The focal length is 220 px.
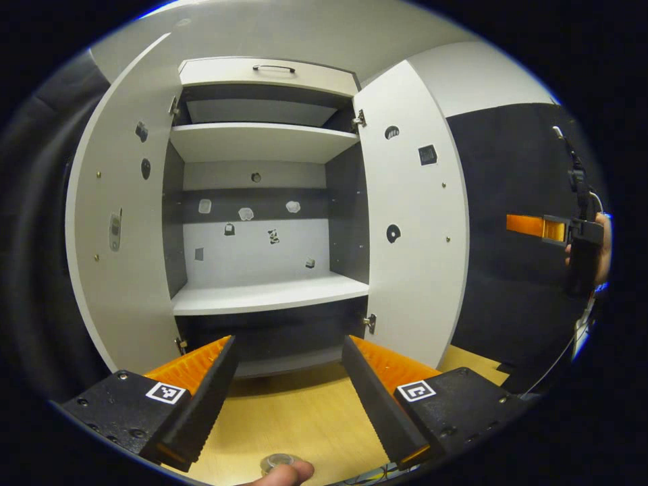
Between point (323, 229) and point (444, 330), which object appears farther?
point (323, 229)

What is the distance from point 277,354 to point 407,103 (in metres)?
0.725

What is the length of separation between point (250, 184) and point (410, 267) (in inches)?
20.56

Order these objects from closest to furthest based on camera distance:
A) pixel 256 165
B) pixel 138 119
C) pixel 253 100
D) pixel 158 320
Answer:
pixel 138 119 → pixel 158 320 → pixel 253 100 → pixel 256 165

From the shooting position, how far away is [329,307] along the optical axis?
28.57 inches

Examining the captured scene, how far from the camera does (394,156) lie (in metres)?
0.400

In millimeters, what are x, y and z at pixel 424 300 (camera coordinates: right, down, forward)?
(185, 113, 347)

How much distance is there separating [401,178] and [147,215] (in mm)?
467

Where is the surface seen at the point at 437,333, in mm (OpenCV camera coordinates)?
(206, 174, 309)

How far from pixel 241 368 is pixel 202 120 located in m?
0.852

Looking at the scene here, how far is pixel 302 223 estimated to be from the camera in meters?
0.697

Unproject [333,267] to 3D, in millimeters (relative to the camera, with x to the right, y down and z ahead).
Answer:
(32, 94, 721)

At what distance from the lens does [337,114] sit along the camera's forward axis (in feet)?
1.907

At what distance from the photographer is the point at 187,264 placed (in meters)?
0.544

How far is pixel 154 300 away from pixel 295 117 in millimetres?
723

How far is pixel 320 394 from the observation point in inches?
17.64

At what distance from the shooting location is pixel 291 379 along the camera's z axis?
0.506 meters

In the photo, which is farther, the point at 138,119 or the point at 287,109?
the point at 287,109

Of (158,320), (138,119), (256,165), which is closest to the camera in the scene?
(138,119)

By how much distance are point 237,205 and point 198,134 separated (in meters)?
0.278

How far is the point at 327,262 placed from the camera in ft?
2.439

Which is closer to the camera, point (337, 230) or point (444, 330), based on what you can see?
point (444, 330)

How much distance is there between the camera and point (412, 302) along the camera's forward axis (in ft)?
1.227
